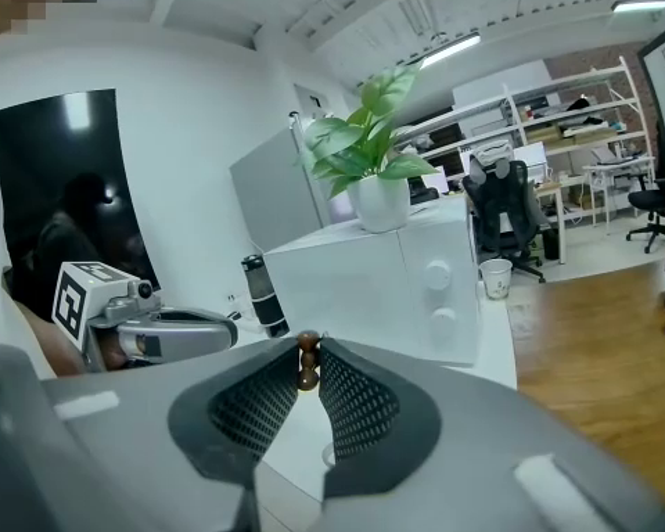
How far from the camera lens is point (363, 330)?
1.369ft

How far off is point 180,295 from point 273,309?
0.62 m

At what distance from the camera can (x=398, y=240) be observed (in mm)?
306

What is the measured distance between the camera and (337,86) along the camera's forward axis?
6.148 ft

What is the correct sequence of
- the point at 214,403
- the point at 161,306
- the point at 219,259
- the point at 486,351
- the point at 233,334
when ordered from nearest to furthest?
the point at 214,403, the point at 233,334, the point at 161,306, the point at 486,351, the point at 219,259

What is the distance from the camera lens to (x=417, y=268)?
30.4cm

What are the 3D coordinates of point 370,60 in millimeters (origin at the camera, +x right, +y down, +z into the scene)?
(602, -2810, 2092)

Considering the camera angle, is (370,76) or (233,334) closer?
(233,334)

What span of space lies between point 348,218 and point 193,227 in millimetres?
799

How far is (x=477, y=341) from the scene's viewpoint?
0.29 m

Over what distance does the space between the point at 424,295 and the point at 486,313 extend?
0.783ft

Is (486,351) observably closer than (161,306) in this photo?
No

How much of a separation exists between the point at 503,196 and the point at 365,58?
2.51 m

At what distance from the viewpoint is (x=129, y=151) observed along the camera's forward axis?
65.0 cm

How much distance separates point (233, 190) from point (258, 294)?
2.723 feet

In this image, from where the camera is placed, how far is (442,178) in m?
2.34

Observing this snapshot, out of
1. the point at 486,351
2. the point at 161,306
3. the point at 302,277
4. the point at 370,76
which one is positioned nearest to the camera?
the point at 161,306

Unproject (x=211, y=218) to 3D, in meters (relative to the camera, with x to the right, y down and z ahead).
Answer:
(-0.655, -0.249, 1.001)

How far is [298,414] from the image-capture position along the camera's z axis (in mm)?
336

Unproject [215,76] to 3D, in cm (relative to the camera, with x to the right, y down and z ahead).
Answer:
(-79.3, -129.3, 96.5)

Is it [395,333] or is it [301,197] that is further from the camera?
[301,197]

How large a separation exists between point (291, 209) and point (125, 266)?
2.303ft

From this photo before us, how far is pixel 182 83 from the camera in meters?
0.80
